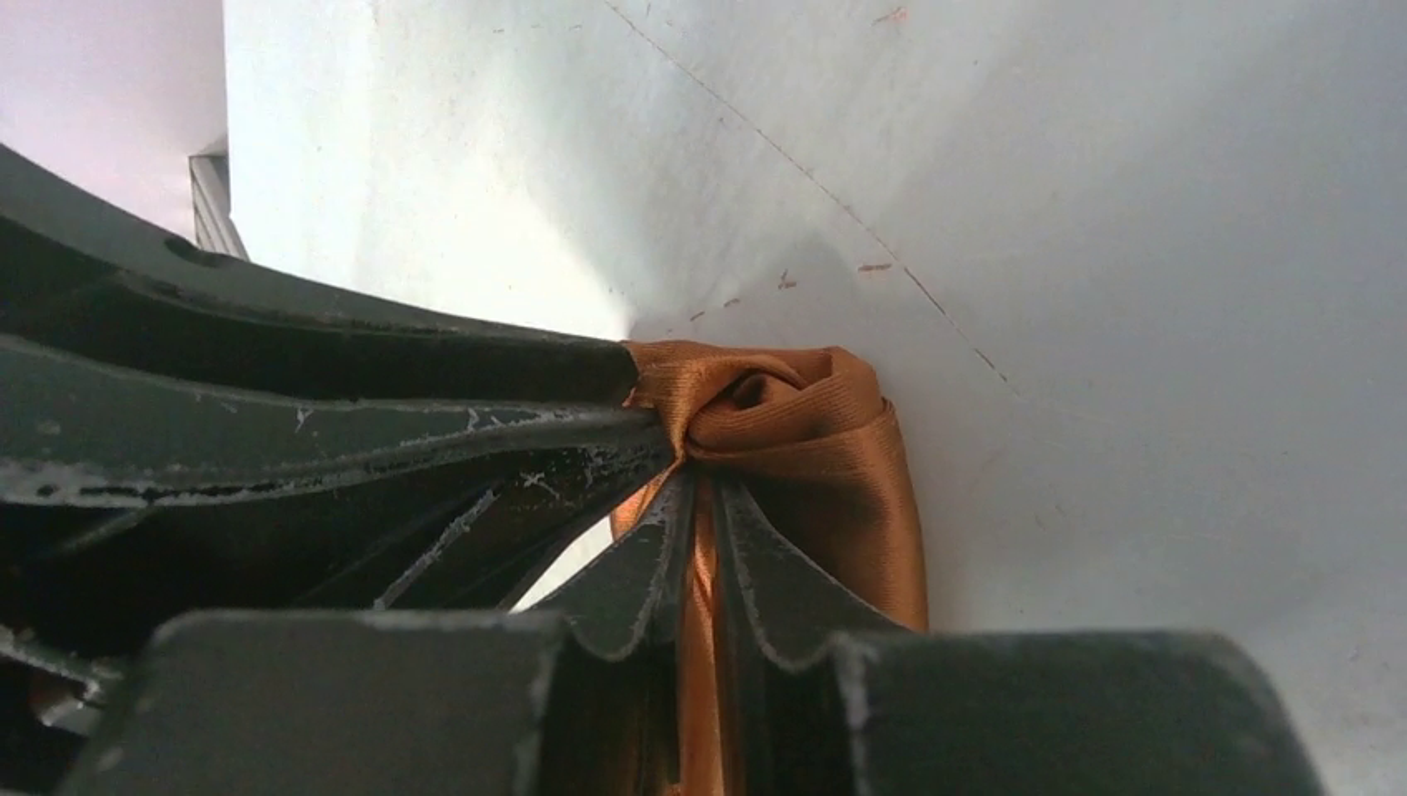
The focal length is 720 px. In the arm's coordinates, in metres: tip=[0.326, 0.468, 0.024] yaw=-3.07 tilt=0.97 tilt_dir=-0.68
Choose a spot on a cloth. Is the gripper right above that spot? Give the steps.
Cloth: pixel (778, 415)
Where the gripper would land: (701, 479)
Error right in the picture ~ 0.028 m
Error up in the picture ~ 0.023 m
Picture right, in the arm's axes = (cos(yaw), sin(yaw)) = (cos(-3.07), sin(-3.07)) = (-0.997, -0.072)
Picture up, in the arm's axes = (-sin(yaw), cos(yaw)) = (0.072, -0.997)
Move = error right * picture right + error up * picture up = 0.028 * (-0.997, -0.072) + 0.023 * (0.072, -0.997) = (-0.026, -0.025) m
Goal = tip + move = (0.326, 0.468) + (-0.026, -0.025) = (0.300, 0.443) m
Distance to move = sqrt((-0.026)**2 + (-0.025)**2) = 0.036 m
Lined up (within 0.02 m)? 0.036 >= 0.02, so no
